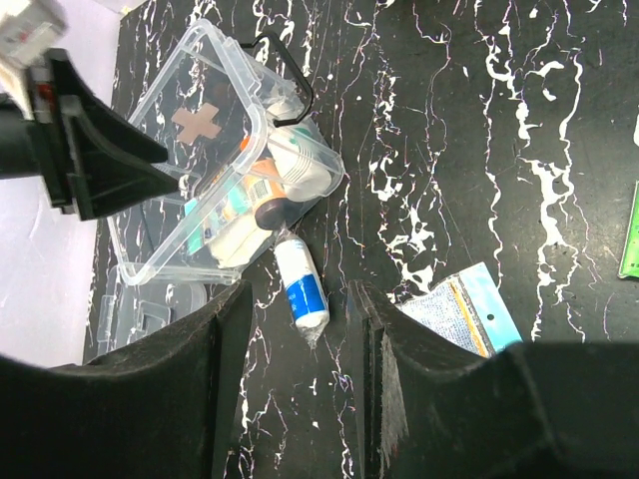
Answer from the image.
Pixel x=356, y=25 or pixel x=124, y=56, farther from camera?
Looks like pixel x=124, y=56.
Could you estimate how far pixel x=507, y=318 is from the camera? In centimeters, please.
Roughly 28.0 centimetres from the viewpoint.
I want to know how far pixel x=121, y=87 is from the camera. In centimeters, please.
Maybe 69.9 centimetres.
